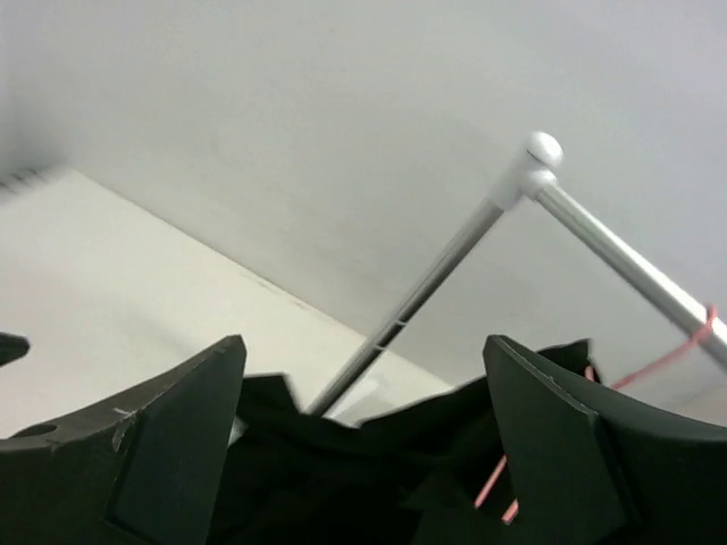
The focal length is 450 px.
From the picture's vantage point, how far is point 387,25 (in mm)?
552

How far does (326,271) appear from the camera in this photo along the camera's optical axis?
0.79m

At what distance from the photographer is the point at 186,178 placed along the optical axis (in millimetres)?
758

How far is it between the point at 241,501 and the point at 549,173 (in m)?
0.49

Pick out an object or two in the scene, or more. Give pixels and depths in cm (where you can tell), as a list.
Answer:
- hanger (491,481)
- shirt (364,483): 58.6 cm

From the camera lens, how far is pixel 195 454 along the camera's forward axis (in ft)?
0.35

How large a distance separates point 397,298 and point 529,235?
0.25m

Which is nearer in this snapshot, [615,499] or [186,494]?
[615,499]

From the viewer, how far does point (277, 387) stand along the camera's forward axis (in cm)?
66.8

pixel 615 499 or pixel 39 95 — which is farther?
pixel 39 95

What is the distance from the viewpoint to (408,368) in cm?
84.7

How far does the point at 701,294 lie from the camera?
64.5 centimetres

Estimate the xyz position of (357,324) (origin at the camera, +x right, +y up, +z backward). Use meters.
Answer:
(-0.022, -0.091, -0.841)

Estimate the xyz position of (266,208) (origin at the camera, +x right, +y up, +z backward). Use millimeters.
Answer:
(-173, 113, -751)

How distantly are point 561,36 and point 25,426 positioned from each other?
76.6cm

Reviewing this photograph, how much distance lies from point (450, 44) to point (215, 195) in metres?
0.45

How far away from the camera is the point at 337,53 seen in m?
0.59

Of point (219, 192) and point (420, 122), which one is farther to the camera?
point (219, 192)
